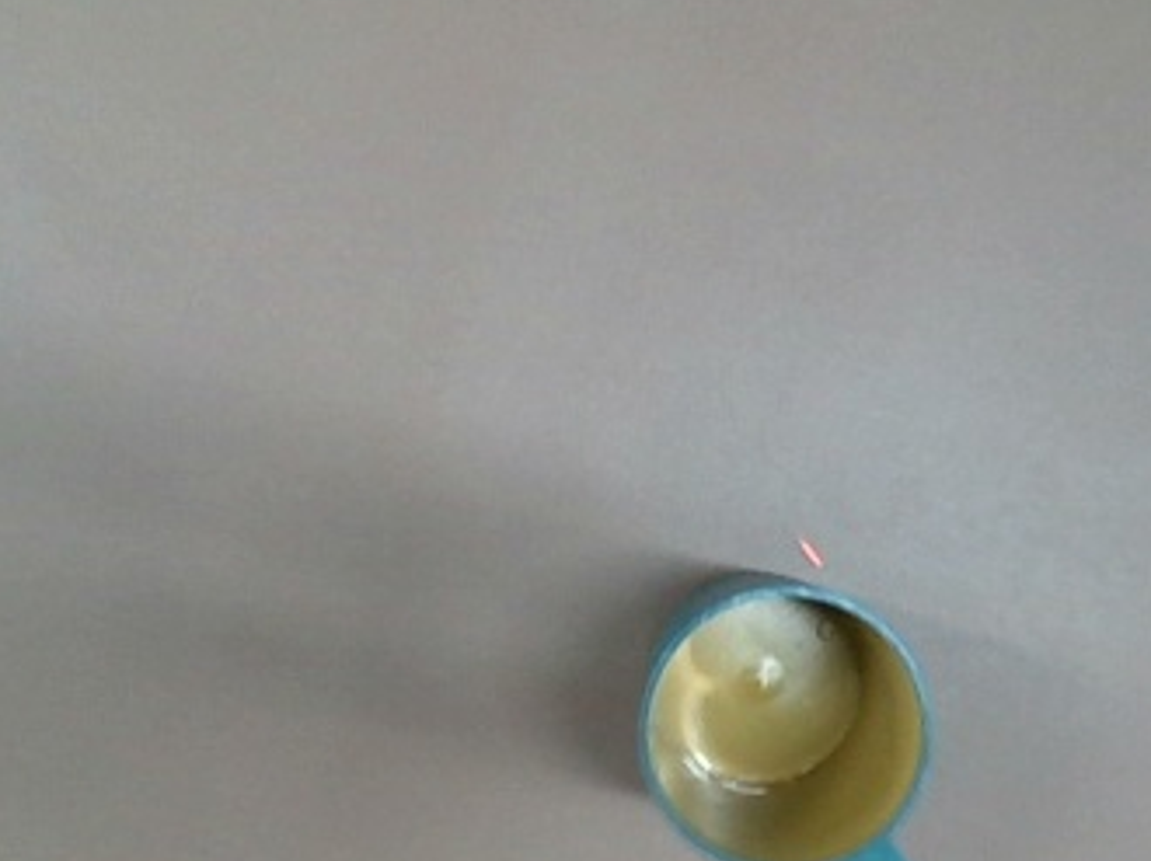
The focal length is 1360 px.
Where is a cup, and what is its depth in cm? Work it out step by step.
Position in the image: (786, 698)
Opposite edges: (651, 685), (923, 776)
Size in the image = √((923 - 651)² + (776 - 685)²) = 287 px
Real size ≈ 9.7 cm
Depth = focal length × real size / size in the image = 1360 × 9.7 / 287 = 46.0 cm
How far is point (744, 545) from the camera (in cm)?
46.4
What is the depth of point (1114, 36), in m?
0.46
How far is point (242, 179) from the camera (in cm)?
46.1
